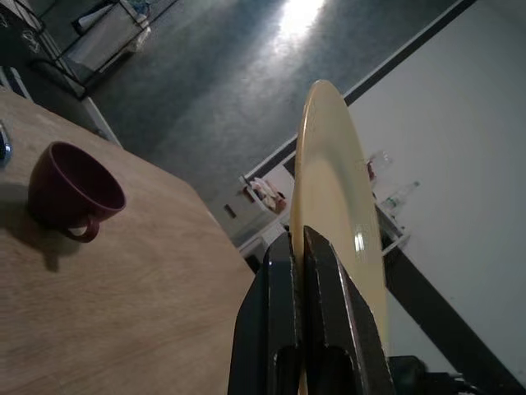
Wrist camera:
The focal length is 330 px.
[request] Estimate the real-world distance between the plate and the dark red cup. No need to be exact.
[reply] 259 mm
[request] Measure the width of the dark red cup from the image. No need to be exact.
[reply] 84 mm
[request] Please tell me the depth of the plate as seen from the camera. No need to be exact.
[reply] 195 mm
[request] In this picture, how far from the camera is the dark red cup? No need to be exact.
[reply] 319 mm
